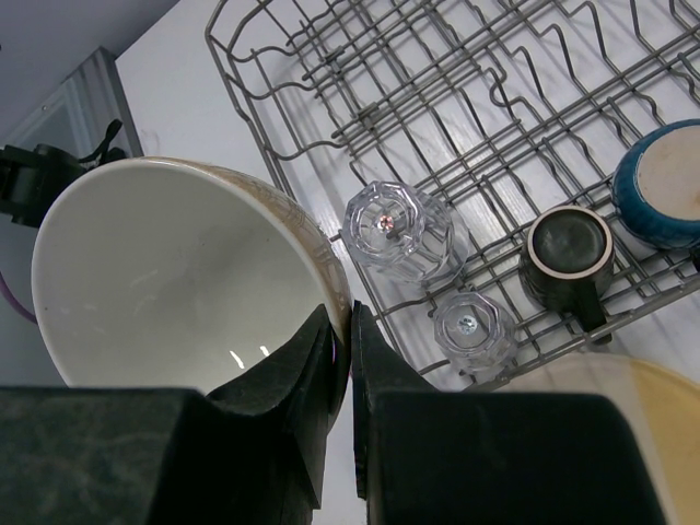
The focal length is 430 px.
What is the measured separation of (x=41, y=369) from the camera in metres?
0.580

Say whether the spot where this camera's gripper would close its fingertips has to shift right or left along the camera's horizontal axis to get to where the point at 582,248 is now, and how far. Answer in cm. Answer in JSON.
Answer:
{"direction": "right", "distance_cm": 14.6}

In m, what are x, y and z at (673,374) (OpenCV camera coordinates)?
(0.223, 0.081, 0.301)

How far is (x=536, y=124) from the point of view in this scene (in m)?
0.382

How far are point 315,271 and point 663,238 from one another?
269mm

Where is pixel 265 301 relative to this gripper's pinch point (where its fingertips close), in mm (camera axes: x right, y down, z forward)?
(-35, -1, 38)

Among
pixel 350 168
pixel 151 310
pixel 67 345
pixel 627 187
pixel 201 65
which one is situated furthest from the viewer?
pixel 201 65

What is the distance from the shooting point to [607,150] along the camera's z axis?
354 mm

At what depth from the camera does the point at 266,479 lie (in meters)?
0.055

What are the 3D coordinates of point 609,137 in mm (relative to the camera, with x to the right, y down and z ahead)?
(209, -102, 355)

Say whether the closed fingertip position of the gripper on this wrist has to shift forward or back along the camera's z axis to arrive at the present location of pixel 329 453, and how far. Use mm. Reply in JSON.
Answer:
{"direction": "back", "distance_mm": 99}

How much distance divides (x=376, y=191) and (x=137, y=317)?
194 mm

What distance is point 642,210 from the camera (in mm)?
278

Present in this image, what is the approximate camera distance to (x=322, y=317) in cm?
12.5

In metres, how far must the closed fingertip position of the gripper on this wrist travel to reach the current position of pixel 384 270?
0.177

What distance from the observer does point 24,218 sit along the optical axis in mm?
440

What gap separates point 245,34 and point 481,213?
1.277 feet

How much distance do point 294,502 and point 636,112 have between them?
40.1 centimetres

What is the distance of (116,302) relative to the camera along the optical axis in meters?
0.170

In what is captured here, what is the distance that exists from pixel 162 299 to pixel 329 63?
38.4 centimetres

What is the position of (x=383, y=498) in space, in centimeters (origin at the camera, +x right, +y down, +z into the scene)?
(0.2, 1.7, 3.0)

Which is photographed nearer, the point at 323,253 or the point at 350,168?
the point at 323,253

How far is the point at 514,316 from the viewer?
0.359 meters

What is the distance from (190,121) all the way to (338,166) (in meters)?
0.237

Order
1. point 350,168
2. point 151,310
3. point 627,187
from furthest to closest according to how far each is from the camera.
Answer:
point 350,168
point 627,187
point 151,310

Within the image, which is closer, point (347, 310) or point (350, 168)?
point (347, 310)

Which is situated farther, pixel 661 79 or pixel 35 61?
pixel 35 61
